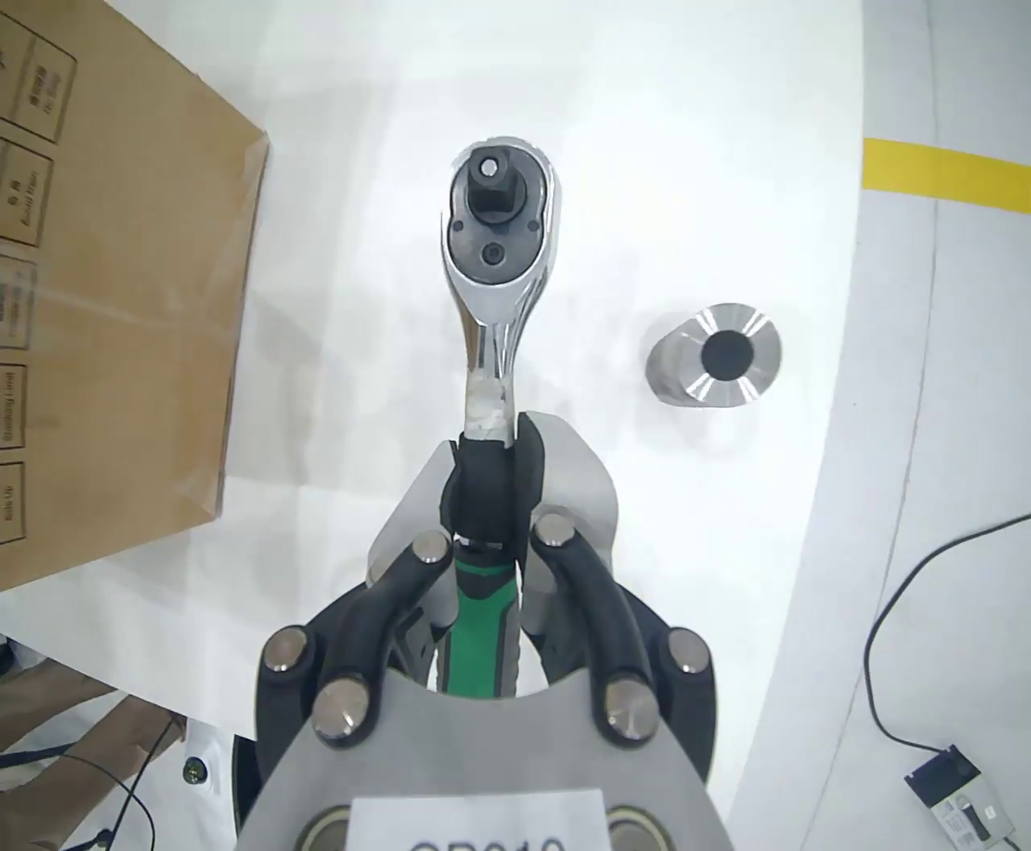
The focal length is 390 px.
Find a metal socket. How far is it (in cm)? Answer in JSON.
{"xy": [717, 358], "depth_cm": 14.6}
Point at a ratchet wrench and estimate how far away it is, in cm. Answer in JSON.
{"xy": [498, 217], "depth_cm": 8.6}
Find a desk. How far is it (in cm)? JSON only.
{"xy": [362, 97], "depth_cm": 20.0}
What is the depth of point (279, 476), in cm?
23.8
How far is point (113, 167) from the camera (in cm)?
14.1
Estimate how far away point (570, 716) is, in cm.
6.0
